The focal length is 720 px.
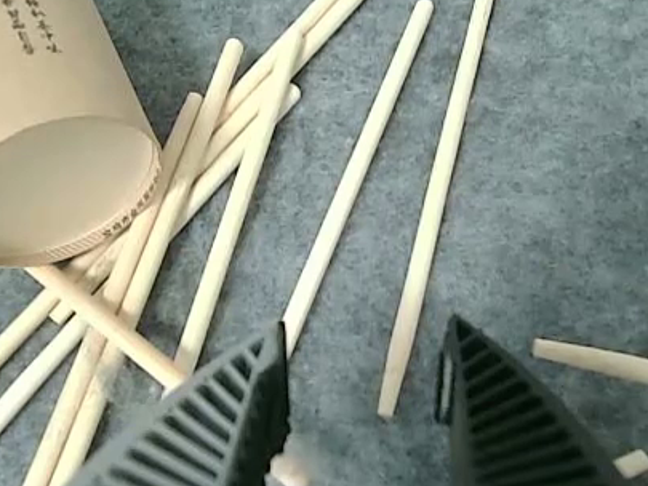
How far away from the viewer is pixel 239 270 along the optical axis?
0.20 meters

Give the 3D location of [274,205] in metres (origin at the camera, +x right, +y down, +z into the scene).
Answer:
(-0.014, -0.010, 0.203)

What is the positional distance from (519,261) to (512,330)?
0.062 feet

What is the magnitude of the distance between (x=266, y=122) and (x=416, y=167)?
0.04 meters

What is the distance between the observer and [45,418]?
0.19 metres

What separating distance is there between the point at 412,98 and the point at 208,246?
0.07m

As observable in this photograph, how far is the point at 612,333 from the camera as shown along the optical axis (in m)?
0.17

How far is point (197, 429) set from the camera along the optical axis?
0.331 ft

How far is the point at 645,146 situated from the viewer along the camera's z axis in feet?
0.64

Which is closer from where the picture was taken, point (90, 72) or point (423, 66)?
point (90, 72)

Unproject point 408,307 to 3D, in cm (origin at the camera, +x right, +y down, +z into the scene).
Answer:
(2.2, 1.6, 18.2)

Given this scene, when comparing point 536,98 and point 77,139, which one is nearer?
point 77,139

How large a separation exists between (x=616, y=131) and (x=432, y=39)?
0.06m

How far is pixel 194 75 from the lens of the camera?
22.5 cm

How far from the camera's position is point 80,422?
18.0cm

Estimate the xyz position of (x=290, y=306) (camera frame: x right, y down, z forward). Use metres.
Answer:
(-0.009, 0.016, 0.187)

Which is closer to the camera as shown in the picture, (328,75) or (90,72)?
(90,72)

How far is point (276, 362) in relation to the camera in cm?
11.8

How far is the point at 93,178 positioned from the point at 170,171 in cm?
2.6

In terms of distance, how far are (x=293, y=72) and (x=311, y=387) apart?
0.09 m

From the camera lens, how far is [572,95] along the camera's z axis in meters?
0.20
